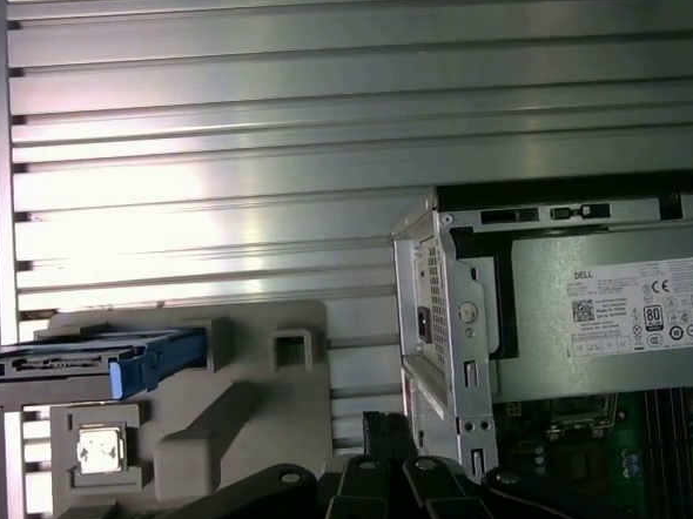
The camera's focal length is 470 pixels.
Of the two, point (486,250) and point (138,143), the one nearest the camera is point (486,250).
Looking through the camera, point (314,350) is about 0.34 metres away.
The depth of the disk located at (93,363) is 0.22 metres.
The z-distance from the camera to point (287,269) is 0.38 metres.
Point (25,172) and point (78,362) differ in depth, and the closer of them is point (78,362).
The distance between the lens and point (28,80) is 0.38 metres.
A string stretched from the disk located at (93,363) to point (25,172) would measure 0.24 metres.
